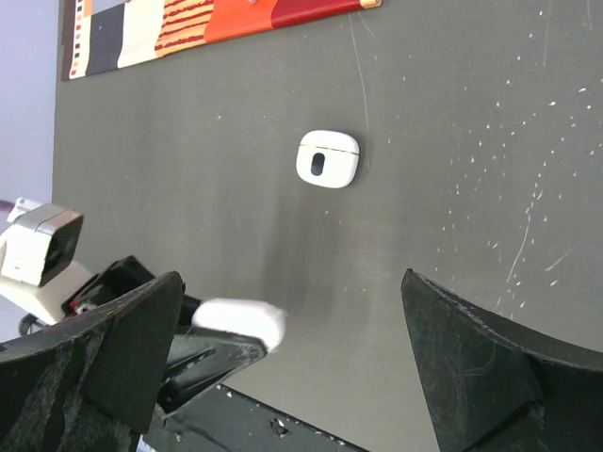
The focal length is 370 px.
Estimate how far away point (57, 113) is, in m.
0.618
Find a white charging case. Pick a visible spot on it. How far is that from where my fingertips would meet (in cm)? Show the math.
Where the fingertips would meet: at (292, 279), depth ≈ 14.9 cm
White charging case: at (327, 154), depth ≈ 29.3 cm
Forward = object depth - fingertip depth = 29.3 - 14.9 = 14.4 cm
Right of the fingertips ≈ 2.4 cm
Down from the fingertips ≈ -7.9 cm
Straight-line distance = √(forward² + right² + down²) = √(14.4² + 2.4² + (-7.9)²) = 16.6 cm
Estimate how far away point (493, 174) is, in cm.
24.7
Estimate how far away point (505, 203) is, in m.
0.243
